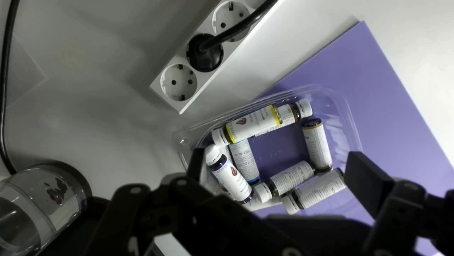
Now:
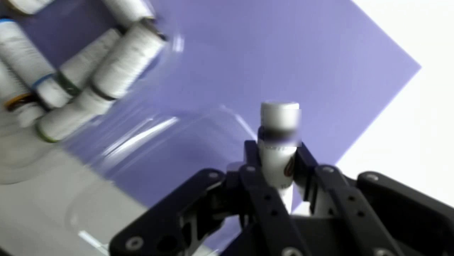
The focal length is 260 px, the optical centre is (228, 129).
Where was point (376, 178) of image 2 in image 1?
on the gripper
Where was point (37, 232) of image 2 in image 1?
out of view
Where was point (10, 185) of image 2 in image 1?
hidden
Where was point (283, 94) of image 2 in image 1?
hidden
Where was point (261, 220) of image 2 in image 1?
on the gripper
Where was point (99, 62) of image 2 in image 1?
[296, 181]
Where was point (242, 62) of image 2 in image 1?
hidden
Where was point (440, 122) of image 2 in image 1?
out of view
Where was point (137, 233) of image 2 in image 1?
on the gripper
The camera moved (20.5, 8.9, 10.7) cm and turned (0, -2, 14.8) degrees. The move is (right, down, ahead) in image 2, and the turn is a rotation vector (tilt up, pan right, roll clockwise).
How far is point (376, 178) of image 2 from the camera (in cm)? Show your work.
Match in image 1: it moves with the camera, so can't triangulate
Estimated depth ~ 11.8 cm
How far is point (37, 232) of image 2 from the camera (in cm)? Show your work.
Match in image 1: out of view, so can't triangulate
Estimated depth ~ 26.6 cm
